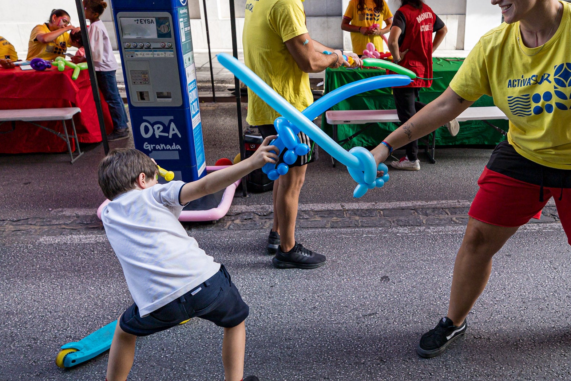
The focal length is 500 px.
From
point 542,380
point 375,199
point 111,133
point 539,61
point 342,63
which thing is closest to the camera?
point 539,61

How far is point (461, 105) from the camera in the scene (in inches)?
83.5

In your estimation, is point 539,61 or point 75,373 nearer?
point 539,61

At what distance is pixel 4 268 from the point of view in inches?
150

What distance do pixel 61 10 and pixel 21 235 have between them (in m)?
3.65

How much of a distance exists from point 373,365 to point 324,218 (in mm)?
1873

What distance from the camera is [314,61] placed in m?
2.98

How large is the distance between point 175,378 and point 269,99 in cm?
161

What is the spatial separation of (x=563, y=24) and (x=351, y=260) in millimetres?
2221

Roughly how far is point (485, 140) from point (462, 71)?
3.91 metres

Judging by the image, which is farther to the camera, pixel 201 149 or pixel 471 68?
pixel 201 149

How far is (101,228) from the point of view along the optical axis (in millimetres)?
4314

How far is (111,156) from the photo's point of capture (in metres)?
2.09

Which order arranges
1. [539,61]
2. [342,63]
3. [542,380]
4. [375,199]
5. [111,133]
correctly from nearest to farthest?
1. [539,61]
2. [542,380]
3. [342,63]
4. [375,199]
5. [111,133]

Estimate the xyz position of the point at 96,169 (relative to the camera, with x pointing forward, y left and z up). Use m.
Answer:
(5.86, 2.04, 0.26)

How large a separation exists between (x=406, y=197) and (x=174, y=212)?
301 cm

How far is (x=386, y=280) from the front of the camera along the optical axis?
331 cm

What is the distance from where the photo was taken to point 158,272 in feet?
6.45

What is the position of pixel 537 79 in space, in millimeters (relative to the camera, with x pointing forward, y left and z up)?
(1872, -1028, 449)

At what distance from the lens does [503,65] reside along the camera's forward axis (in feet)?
6.61

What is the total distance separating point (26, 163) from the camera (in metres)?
6.02

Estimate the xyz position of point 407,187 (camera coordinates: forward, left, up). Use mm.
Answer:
(4829, -1225, 31)

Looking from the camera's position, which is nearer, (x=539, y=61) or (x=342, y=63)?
(x=539, y=61)
